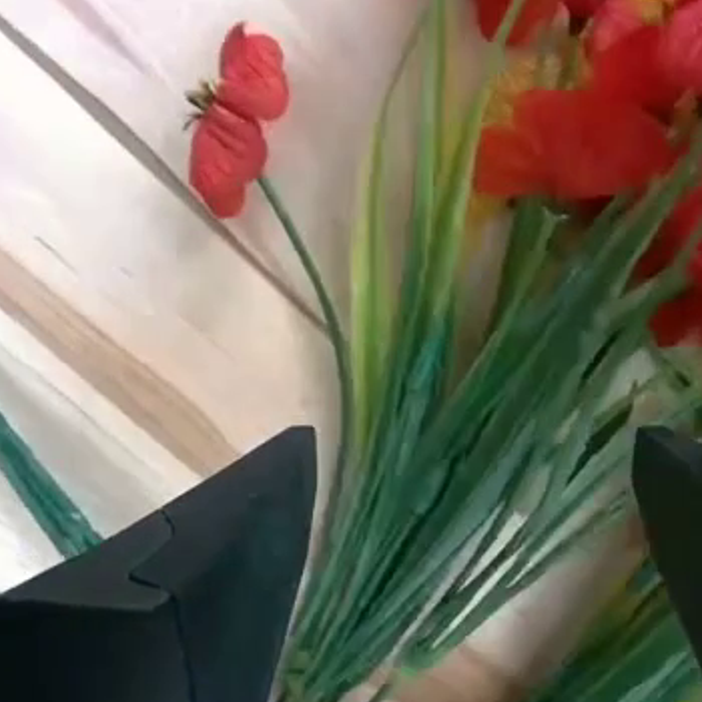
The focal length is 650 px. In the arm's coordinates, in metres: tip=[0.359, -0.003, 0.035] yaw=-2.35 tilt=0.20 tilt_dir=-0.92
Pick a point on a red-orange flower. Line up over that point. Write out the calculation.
Red-orange flower: at (582, 145)
Spot straight below the gripper: (475, 411)
Offset right in the image ≈ 0.019 m
Offset up in the image ≈ 0.054 m
Image right, in the arm's axes = (cos(yaw), sin(yaw)) = (cos(-2.35), sin(-2.35)) = (-0.703, -0.711)
Image up, in the arm's axes = (-sin(yaw), cos(yaw)) = (0.711, -0.703)
Move = offset right × image right + offset up × image up = 0.019 × (-0.703, -0.711) + 0.054 × (0.711, -0.703) = (0.025, -0.051) m
Goal = tip + move = (0.359, -0.003) + (0.025, -0.051) = (0.384, -0.054) m
Distance to move = √(0.025² + (-0.051)²) = 0.057 m
Lined up before moving (within 0.02 m)? 0.057 ≥ 0.02, so no
